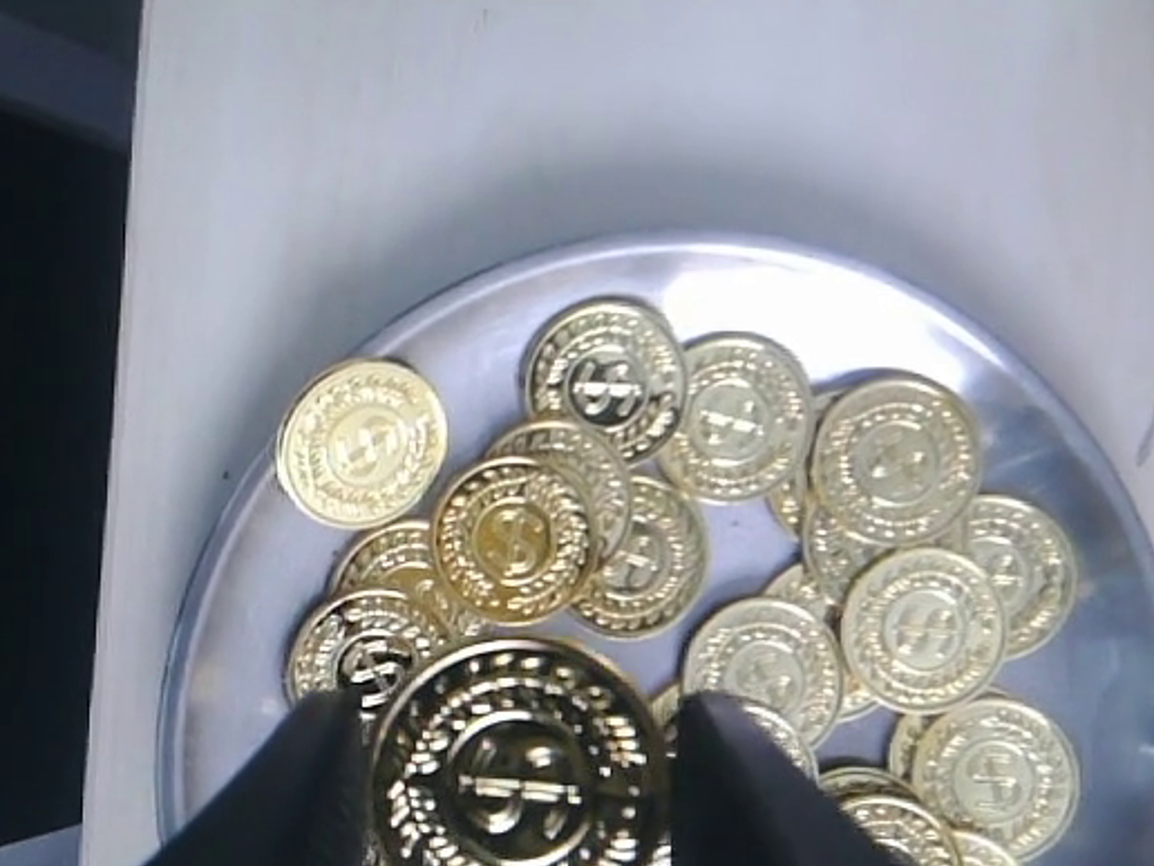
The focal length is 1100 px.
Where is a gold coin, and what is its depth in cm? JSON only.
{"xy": [511, 533], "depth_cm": 22.4}
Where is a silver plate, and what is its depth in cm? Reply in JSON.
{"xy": [1108, 679], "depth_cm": 23.1}
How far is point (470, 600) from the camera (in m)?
0.225
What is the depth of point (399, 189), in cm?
22.9
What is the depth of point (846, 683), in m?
0.231
